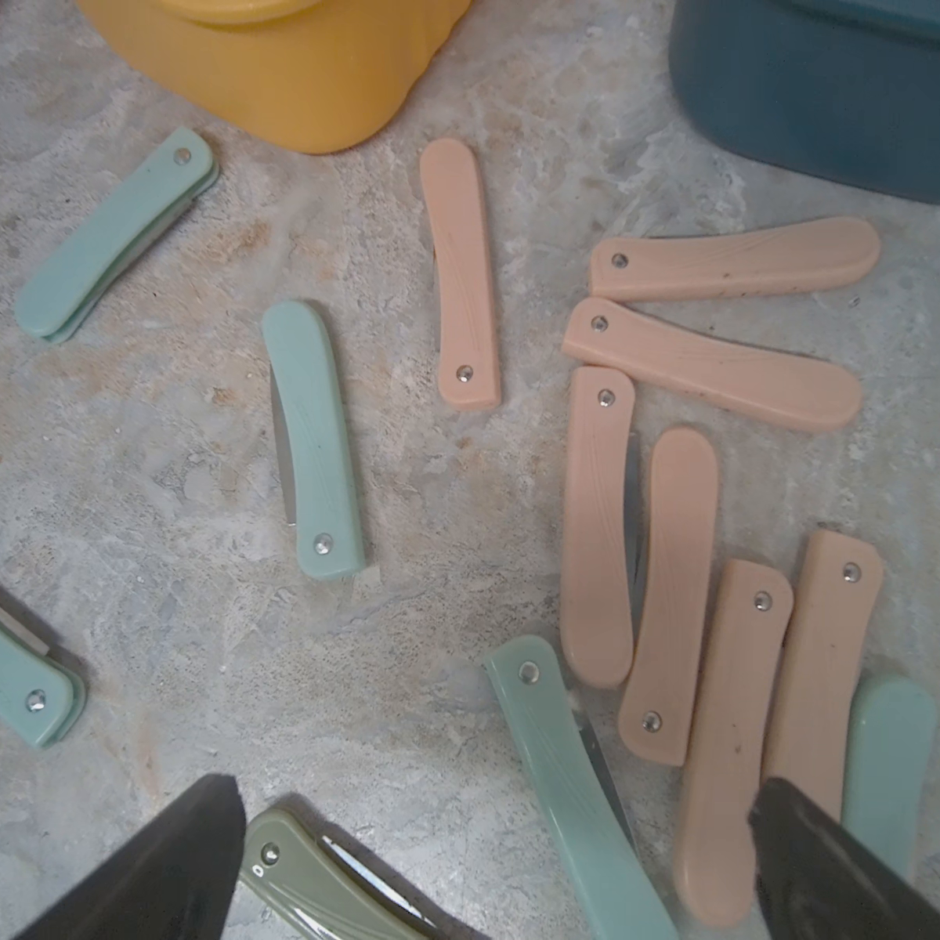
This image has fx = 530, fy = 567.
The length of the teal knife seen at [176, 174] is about 99 millimeters.
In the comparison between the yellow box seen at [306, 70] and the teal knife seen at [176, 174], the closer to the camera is the yellow box.
